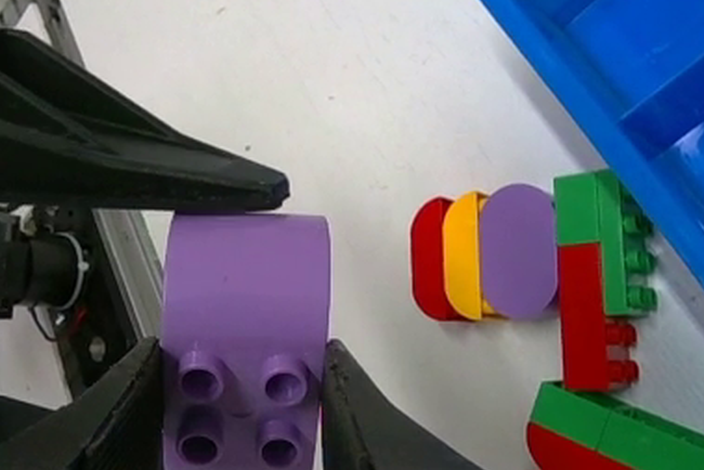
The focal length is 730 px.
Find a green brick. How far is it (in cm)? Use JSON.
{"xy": [639, 439], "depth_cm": 29.7}
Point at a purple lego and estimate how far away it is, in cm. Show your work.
Pixel: (244, 337)
Edges: (163, 343), (324, 352)
Span in the image = sqrt((324 - 163)^2 + (352 - 343)^2) = 161 px
Actual span: about 3.0 cm
Distance from the camera = focal length * actual span / span in the image = 730 * 3.0 / 161 = 13.6 cm
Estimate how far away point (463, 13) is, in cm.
40.4
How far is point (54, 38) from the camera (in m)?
0.713
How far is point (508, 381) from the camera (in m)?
0.370
